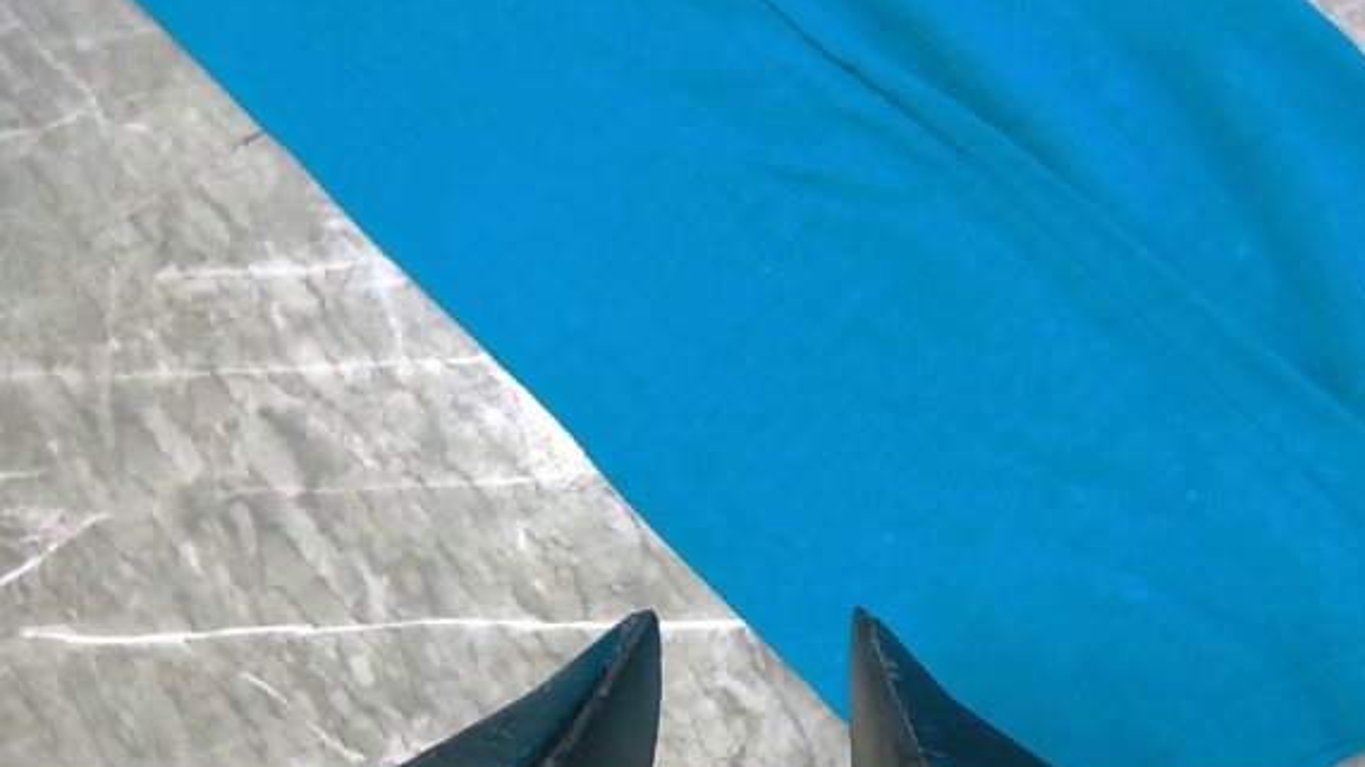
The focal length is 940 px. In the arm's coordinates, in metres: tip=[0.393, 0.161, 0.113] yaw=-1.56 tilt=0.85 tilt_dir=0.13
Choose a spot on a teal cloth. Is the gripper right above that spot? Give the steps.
Teal cloth: pixel (1033, 307)
Going straight down, the gripper lands at: (820, 581)
Gap right in the image ≈ 0.054 m
Gap up in the image ≈ 0.068 m
Image right, in the arm's axes = (cos(yaw), sin(yaw)) = (cos(-1.56), sin(-1.56)) = (0.011, -1.000)
Image up, in the arm's axes = (-sin(yaw), cos(yaw)) = (1.000, 0.011)
Move = gap right × image right + gap up × image up = 0.054 × (0.011, -1.000) + 0.068 × (1.000, 0.011) = (0.069, -0.053) m
Goal = tip + move = (0.393, 0.161) + (0.069, -0.053) = (0.462, 0.108) m
Distance to move = √(0.069² + (-0.053)²) = 0.087 m
Lined up (within 0.02 m)? 0.087 ≥ 0.02, so no
